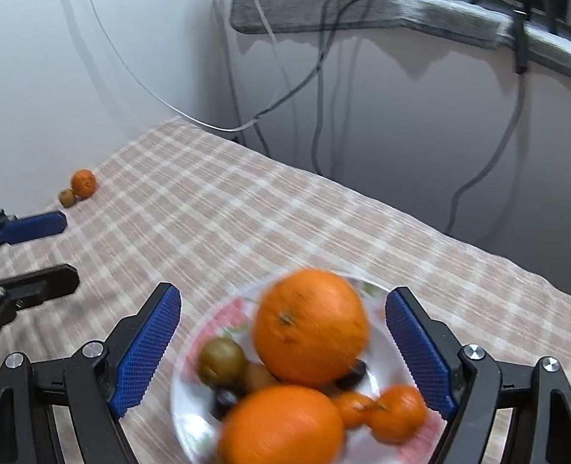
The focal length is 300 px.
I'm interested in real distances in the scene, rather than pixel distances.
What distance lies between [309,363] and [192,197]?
248mm

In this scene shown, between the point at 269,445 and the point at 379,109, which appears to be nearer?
the point at 269,445

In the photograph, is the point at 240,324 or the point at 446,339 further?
the point at 240,324

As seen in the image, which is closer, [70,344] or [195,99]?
[70,344]

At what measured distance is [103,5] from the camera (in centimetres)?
28.5

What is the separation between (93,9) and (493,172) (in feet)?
2.005

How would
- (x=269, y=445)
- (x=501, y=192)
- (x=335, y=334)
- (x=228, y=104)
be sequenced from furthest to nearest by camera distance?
(x=228, y=104) > (x=501, y=192) > (x=335, y=334) > (x=269, y=445)

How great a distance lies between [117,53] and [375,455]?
0.558m

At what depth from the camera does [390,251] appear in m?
0.271

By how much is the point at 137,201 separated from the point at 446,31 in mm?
424

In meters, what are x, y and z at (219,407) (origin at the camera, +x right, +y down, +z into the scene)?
(-0.041, 0.111, 0.165)

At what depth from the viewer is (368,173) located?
49.4 cm

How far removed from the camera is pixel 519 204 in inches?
13.07

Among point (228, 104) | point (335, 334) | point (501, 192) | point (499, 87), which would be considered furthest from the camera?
point (228, 104)

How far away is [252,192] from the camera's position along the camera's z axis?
13.14 inches

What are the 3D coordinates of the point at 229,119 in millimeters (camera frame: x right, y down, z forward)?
(-120, -241, 613)

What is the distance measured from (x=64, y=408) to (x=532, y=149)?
0.571 m

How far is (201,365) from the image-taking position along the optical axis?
0.172 m

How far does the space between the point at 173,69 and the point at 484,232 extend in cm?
58.4

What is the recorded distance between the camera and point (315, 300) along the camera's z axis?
162 mm

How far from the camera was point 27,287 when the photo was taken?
0.375 ft

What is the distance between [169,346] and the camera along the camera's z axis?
227 millimetres

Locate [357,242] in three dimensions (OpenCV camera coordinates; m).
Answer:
(0.068, 0.010, 0.281)
